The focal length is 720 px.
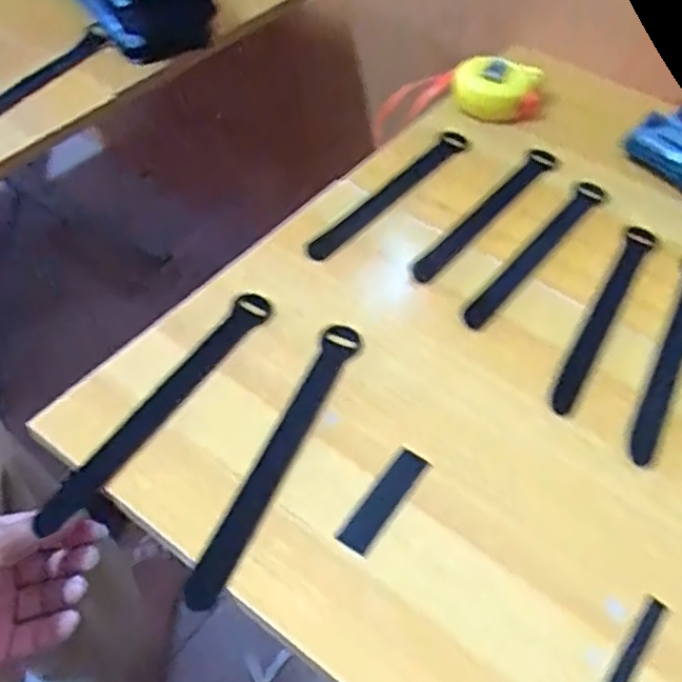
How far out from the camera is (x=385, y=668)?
0.351 meters

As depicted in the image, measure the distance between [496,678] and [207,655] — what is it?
0.539 metres

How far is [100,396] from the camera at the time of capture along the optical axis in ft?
1.475

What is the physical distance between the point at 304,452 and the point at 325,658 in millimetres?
111

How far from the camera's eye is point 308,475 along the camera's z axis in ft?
1.329

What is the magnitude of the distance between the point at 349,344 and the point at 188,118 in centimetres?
43.2

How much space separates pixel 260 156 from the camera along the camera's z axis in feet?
3.081

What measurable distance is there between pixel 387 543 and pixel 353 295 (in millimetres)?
179

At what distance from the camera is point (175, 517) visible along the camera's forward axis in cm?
41.8

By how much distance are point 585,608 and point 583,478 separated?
0.075 metres

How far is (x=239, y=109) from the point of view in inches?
33.15

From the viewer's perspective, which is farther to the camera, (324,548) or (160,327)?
(160,327)

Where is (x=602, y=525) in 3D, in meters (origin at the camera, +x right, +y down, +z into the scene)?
(0.144, 0.102, 0.397)

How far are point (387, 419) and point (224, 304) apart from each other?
13.8 cm

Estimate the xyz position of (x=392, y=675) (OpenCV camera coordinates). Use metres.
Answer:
(0.025, 0.161, 0.350)

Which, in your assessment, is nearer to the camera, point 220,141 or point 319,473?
point 319,473

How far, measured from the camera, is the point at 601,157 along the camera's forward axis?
608 mm

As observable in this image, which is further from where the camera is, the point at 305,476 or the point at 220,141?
the point at 220,141

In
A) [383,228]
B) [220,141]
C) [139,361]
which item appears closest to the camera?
[139,361]

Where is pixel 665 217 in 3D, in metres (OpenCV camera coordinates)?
(0.256, -0.097, 0.566)

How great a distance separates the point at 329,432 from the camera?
1.393ft

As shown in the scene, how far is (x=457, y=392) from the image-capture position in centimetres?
45.5

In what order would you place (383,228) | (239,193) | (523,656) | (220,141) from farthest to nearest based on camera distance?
(239,193)
(220,141)
(383,228)
(523,656)
